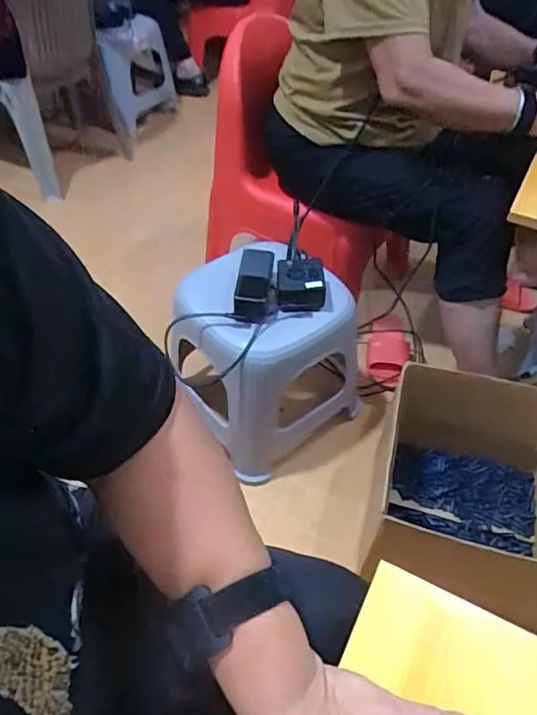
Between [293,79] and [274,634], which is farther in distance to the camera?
[293,79]

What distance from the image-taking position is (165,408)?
33.7cm

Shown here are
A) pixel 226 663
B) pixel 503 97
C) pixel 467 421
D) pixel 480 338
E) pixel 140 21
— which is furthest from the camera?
pixel 140 21

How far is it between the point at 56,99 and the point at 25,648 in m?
1.900

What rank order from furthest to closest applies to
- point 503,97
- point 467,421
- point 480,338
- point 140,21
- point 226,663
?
point 140,21 → point 480,338 → point 467,421 → point 503,97 → point 226,663

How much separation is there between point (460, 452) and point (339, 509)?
0.242m

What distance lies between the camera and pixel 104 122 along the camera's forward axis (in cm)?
179.7

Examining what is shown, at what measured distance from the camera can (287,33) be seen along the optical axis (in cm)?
102.6

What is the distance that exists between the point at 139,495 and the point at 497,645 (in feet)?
0.870

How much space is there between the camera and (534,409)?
88.2cm

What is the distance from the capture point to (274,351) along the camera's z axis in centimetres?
85.3

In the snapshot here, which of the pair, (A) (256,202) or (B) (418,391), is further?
(A) (256,202)

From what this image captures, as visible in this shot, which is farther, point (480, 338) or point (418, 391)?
point (480, 338)

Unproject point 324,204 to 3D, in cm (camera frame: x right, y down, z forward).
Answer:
(12.1, -32.9, 117.3)

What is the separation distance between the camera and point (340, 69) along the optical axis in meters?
0.885

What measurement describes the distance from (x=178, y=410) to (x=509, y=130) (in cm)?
79.2

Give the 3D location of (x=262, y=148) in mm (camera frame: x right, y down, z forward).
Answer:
(-12, -457, 1194)

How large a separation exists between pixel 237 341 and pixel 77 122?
4.484 ft

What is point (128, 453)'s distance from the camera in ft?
1.089

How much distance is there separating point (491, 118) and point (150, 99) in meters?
1.667

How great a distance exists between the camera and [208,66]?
201.2 cm

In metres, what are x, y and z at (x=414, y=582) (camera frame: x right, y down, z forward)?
(0.107, 0.164, 0.399)

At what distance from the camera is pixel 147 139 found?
1712 millimetres
